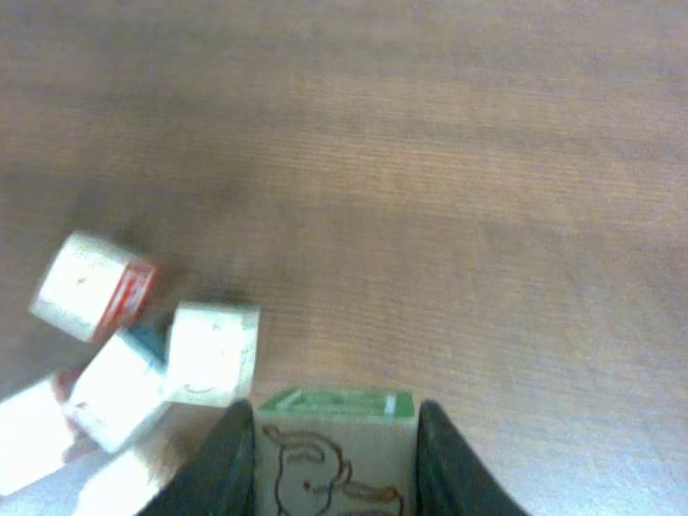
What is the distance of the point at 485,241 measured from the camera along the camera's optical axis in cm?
21.8

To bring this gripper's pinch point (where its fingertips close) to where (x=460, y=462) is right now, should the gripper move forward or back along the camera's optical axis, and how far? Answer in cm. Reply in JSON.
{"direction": "back", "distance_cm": 2.6}

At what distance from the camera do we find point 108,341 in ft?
0.640

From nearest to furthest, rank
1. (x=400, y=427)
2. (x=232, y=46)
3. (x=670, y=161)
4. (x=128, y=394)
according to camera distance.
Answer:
(x=400, y=427), (x=128, y=394), (x=670, y=161), (x=232, y=46)

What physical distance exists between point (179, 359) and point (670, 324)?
214 millimetres

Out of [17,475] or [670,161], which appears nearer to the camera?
[17,475]

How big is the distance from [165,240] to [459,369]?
0.507 feet

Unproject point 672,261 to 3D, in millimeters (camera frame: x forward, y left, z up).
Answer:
(210, -147, -2)

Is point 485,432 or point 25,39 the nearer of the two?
point 485,432

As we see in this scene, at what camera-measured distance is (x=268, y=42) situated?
0.773ft

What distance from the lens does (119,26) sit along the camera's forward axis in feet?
0.799

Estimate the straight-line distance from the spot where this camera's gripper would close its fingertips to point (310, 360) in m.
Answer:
0.125

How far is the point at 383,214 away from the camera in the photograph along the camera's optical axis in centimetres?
22.3

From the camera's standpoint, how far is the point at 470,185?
8.69 inches

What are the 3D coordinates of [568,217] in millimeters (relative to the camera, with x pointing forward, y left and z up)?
(216, -103, 19)

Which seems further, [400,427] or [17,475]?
[17,475]

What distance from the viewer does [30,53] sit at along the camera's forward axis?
246 millimetres

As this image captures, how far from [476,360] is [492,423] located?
2.9cm

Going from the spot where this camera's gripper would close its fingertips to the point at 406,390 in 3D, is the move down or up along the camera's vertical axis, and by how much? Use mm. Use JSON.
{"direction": "down", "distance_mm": 26}

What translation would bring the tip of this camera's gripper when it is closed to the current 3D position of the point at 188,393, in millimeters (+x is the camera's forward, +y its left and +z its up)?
(97, 62, -22)

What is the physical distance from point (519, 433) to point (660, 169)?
0.136m

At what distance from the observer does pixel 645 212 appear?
0.213 metres

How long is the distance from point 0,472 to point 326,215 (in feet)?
0.593

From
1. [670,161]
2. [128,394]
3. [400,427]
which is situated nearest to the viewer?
[400,427]

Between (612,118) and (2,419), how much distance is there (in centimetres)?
30.6

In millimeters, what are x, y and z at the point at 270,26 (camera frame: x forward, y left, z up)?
(236, 38, 119)

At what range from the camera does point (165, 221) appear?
23.1 centimetres
